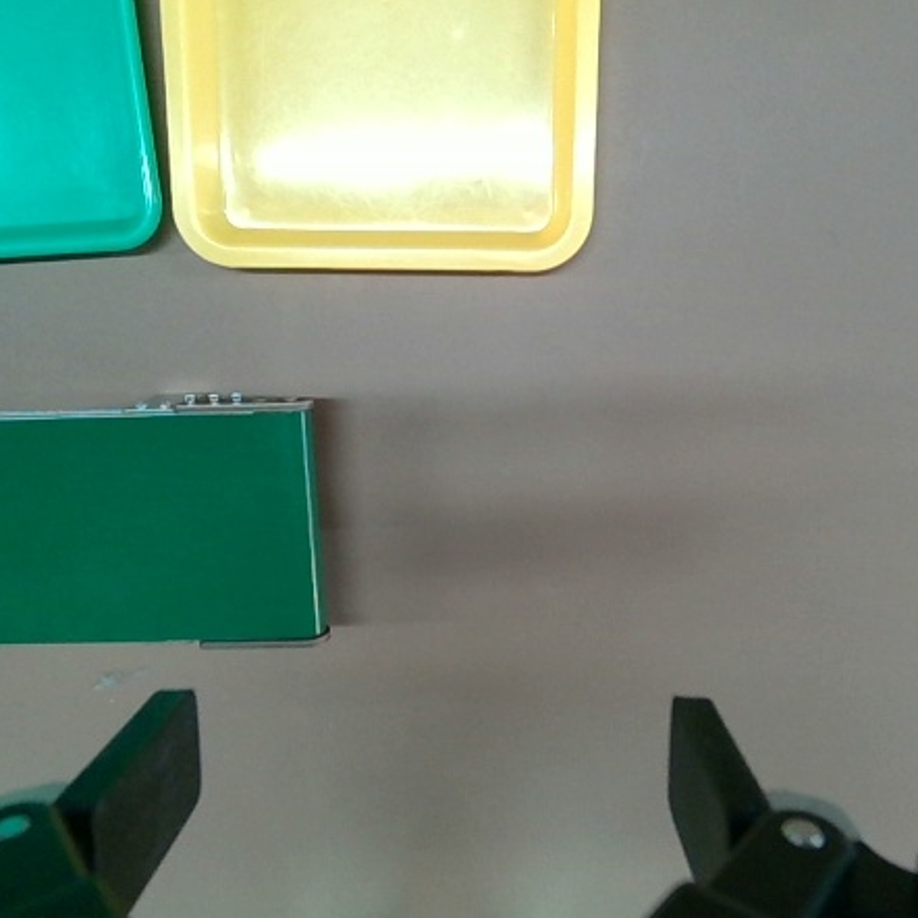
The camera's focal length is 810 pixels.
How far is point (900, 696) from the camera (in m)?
0.601
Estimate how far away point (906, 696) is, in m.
0.601
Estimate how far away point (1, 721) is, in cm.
60.9
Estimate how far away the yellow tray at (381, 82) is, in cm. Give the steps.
Actual size ≈ 26.3 cm
Opposite edges: (169, 96), (595, 96)
Size in the image = 595 − 169 = 426 px
Depth = focal length × actual size ÷ size in the image = 810 × 26.3 ÷ 426 = 50.0 cm
